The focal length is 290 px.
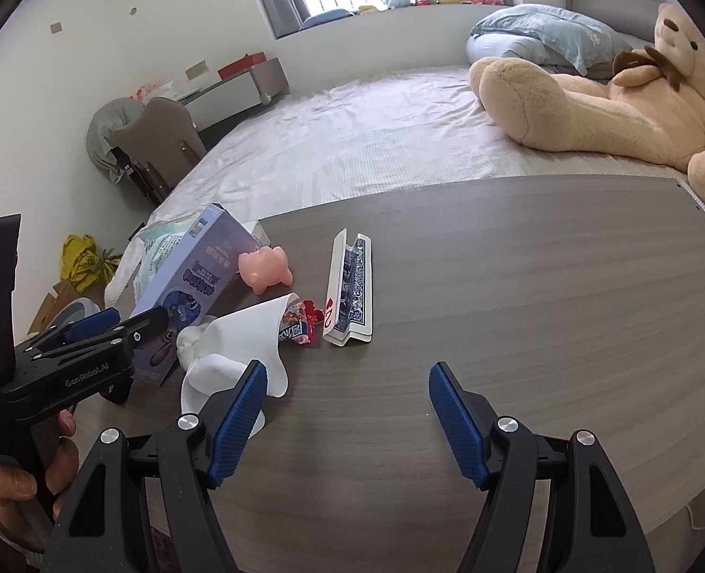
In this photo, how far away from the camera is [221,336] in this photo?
0.536 feet

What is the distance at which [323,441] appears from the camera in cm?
13.9

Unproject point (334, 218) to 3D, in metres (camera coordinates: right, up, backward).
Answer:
(-0.016, 0.063, -0.265)

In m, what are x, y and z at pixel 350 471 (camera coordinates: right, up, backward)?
(-0.001, -0.093, -0.125)

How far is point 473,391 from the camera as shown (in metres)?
0.136

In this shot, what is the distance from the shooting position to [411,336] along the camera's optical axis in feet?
0.551

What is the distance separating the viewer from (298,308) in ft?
0.585

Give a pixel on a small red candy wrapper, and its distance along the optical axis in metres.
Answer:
(301, 327), 0.177 metres

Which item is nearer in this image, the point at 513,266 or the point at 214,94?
the point at 513,266

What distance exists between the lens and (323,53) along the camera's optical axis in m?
1.245

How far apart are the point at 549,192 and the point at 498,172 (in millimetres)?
232

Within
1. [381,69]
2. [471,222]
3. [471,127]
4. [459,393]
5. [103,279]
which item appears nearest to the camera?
[459,393]

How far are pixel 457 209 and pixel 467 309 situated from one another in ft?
0.337

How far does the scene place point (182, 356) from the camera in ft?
0.575

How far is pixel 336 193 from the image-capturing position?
0.482 metres

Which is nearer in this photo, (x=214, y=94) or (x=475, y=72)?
(x=475, y=72)

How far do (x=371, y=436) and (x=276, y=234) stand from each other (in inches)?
8.21

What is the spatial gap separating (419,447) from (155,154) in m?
1.536
